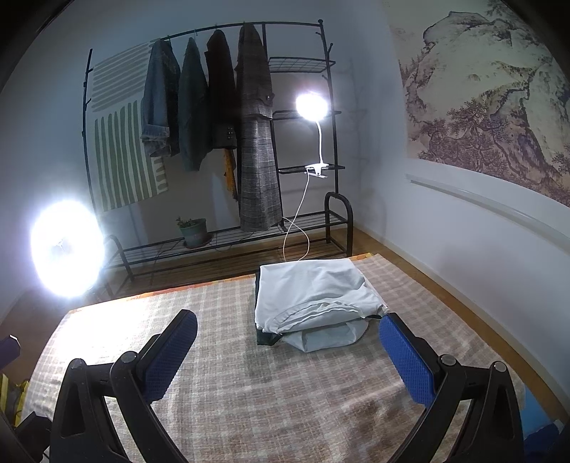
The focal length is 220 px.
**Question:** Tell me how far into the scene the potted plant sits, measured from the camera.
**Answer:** Roughly 1.028 metres.

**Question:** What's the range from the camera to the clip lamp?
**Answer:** 0.731 metres or so.

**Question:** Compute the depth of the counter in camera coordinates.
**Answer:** The camera can't see the counter from here.

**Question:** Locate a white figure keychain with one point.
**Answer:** This image doesn't seem to have a white figure keychain in it.

